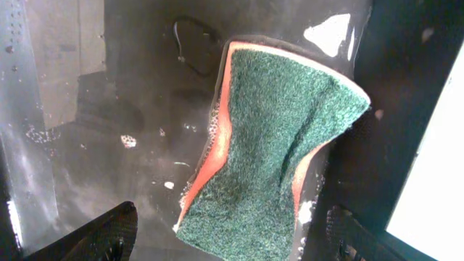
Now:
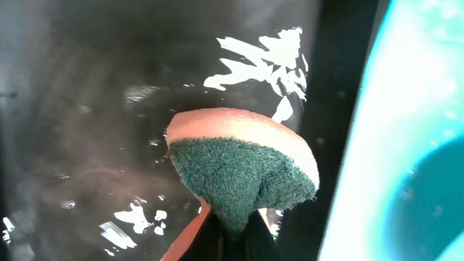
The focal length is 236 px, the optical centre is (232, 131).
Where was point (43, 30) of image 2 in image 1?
out of view
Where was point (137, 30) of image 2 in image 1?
out of view
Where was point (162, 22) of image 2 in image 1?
out of view
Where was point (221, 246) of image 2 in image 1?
on the gripper
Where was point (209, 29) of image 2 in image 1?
out of view
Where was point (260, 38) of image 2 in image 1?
out of view
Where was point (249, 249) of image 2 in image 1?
on the gripper
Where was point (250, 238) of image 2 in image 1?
on the gripper
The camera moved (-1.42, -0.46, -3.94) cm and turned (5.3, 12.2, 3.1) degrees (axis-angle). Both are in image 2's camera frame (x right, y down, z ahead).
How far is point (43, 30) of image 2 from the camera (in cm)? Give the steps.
Same point in image 1: out of view, so can't triangulate
Estimated depth: about 11.7 cm
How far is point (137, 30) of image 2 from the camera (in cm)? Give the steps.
Same point in image 1: out of view, so can't triangulate
Estimated depth: about 12.5 cm
